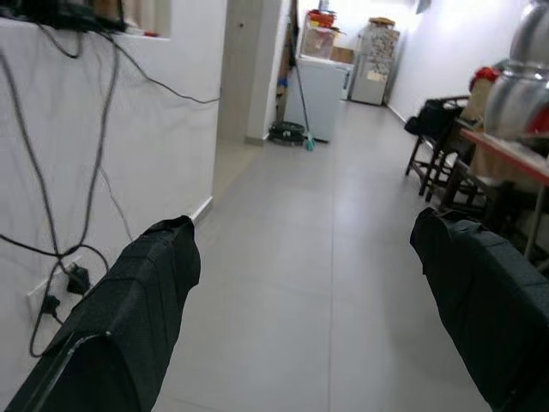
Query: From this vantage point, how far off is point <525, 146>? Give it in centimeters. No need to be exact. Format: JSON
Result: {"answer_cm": 110}
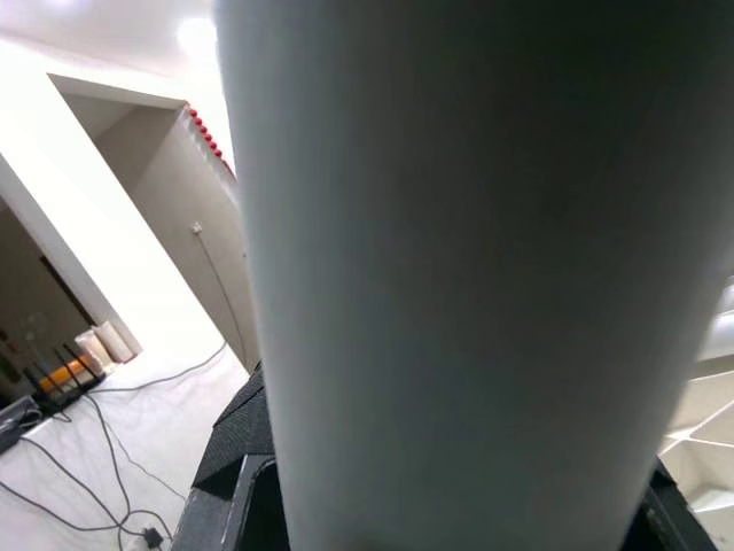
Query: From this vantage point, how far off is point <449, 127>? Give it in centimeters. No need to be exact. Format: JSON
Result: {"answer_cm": 7}
